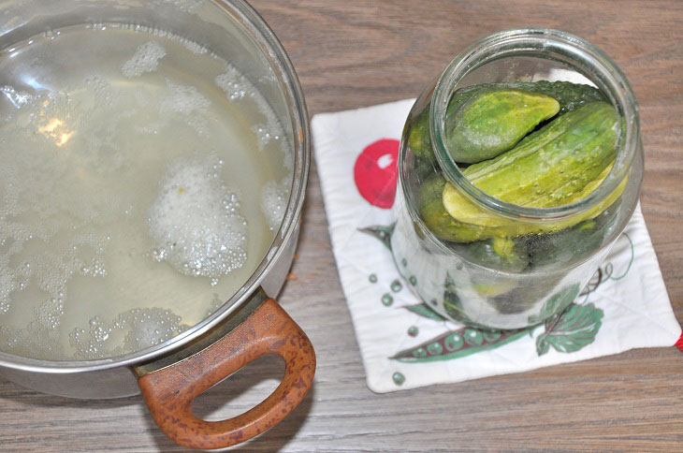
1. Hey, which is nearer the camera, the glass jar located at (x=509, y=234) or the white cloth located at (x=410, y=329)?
The glass jar.
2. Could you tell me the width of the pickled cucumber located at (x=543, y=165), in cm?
4.5 centimetres.
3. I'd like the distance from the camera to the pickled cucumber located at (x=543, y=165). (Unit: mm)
510 millimetres.
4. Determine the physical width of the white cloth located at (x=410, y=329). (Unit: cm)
20.4 centimetres.
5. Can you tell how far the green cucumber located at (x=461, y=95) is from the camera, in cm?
54.2 centimetres.
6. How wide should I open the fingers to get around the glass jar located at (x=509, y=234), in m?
0.113 metres.
